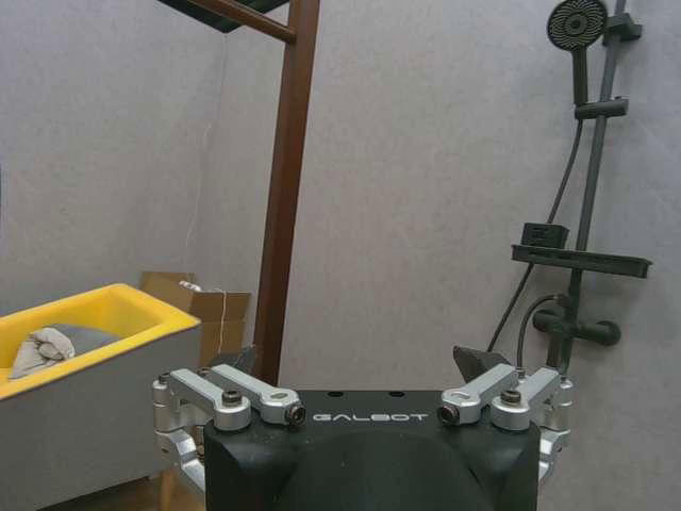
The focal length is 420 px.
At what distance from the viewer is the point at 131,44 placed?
6.813 ft

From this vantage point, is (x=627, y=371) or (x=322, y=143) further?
(x=322, y=143)

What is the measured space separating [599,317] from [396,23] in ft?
3.980

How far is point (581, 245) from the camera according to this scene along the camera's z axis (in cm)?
100.5

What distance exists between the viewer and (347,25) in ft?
5.651

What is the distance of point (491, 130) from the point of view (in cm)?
124.7

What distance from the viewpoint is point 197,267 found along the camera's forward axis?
2.492 meters

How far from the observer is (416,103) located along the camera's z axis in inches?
57.02

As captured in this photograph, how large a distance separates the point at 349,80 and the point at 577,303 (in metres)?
1.205

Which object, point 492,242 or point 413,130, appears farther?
point 413,130

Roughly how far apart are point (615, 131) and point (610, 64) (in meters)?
0.158

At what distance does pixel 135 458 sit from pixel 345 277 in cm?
96.4

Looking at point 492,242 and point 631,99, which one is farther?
point 492,242

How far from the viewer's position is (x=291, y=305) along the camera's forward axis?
6.129 ft

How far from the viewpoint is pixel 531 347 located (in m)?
1.127

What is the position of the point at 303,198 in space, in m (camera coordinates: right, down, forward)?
(-0.138, -0.262, 1.821)

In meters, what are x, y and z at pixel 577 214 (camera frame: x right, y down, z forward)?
(0.623, -0.114, 1.070)
